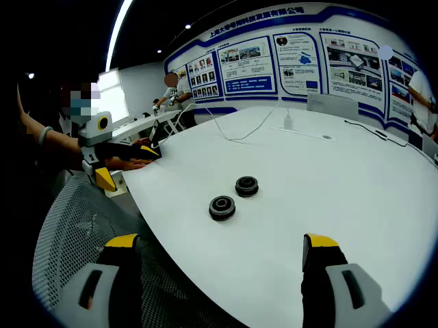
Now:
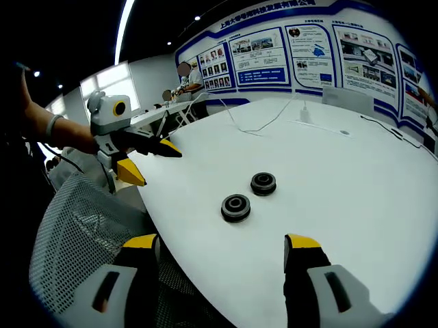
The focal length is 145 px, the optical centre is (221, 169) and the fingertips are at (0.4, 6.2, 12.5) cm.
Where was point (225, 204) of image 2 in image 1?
[212, 204]
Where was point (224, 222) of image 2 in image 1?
[211, 220]
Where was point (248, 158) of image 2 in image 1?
[232, 164]
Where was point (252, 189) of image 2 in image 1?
[237, 191]
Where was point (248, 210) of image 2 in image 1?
[233, 209]
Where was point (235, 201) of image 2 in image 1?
[221, 201]
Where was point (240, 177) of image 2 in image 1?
[225, 180]
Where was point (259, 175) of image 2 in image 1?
[243, 178]
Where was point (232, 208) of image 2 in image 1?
[218, 207]
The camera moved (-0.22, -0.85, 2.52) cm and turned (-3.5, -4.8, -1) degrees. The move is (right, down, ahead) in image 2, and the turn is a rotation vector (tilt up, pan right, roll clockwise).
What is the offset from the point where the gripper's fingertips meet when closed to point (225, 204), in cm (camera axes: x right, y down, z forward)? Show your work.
Same point in image 1: (212, 204)
Lens distortion: small
Without the rotation = (212, 204) rotated by (3.5, 4.8, 1) degrees = (224, 195)
Shift in y = 195 - 204 = -9 px, too small to triangulate
Depth by eye: about 21.1 cm
Right of the camera: about 0.6 cm
Down from the camera: about 5.3 cm
From the fingertips = (right, down, depth) - fingertips = (0.6, 5.3, 21.1) - (0.4, 6.2, 12.5) = (0.2, -0.9, 8.6) cm
If I closed now, would that point be between the fingertips? no
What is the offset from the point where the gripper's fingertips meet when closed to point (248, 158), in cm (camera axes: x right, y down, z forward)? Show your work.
Same point in image 1: (232, 164)
Lens distortion: small
Without the rotation = (232, 164) rotated by (3.5, 4.8, 1) degrees = (245, 155)
Shift in x = 245 - 248 = -3 px, too small to triangulate
Depth by eye: about 34.8 cm
Right of the camera = (x - centre x) * depth / focal length = (248 - 221) * 34.8 / 145 = 6.5 cm
Down from the camera = (y - centre y) * depth / focal length = (158 - 169) * 34.8 / 145 = -2.6 cm
From the fingertips = (right, down, depth) - fingertips = (6.5, -2.6, 34.8) - (0.4, 6.2, 12.5) = (6.1, -8.8, 22.3) cm
If I closed now, would that point be between the fingertips? no
